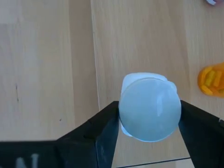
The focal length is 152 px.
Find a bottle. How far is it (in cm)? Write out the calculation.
Pixel: (150, 108)
Edges: (118, 107), (181, 107)
Span in the image = 181 - 118 = 63 px
Physical span ≈ 3.7 cm
Distance = focal length * physical span / span in the image = 152 * 3.7 / 63 = 8.9 cm
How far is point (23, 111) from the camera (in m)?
0.204
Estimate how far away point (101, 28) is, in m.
0.173
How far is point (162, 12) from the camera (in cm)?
17.8
